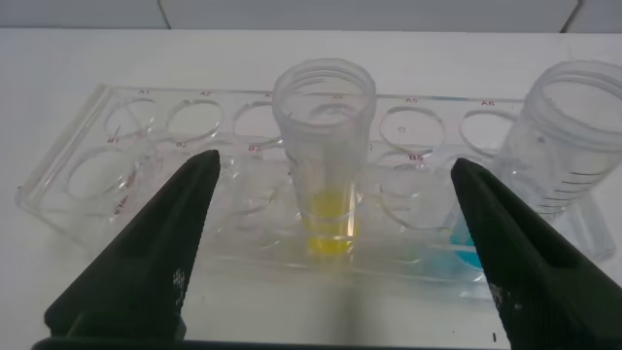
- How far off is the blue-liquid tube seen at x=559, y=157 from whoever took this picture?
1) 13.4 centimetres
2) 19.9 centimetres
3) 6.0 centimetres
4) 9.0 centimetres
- 4
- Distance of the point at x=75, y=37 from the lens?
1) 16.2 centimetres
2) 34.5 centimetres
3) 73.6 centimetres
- 2
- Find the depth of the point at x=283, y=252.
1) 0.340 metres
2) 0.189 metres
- 2
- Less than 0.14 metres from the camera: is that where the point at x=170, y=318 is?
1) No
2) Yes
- 2
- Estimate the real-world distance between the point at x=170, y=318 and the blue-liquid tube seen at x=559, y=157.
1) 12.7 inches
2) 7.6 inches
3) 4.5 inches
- 3
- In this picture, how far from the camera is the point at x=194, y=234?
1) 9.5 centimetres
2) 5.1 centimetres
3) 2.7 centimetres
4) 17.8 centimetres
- 1
